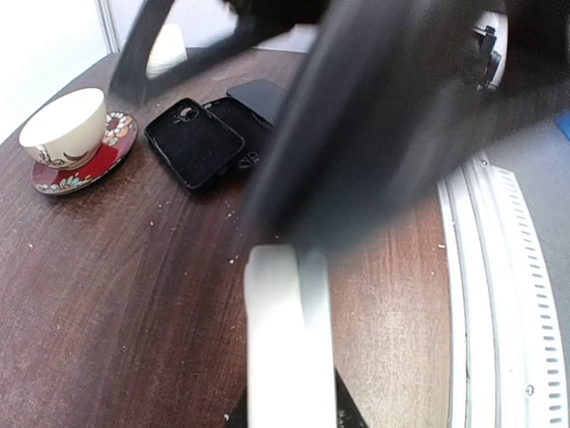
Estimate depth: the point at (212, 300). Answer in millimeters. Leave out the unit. 218
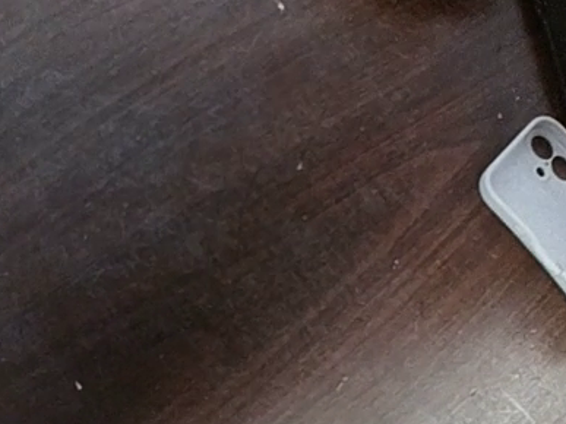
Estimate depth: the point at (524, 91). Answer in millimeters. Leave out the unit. 287
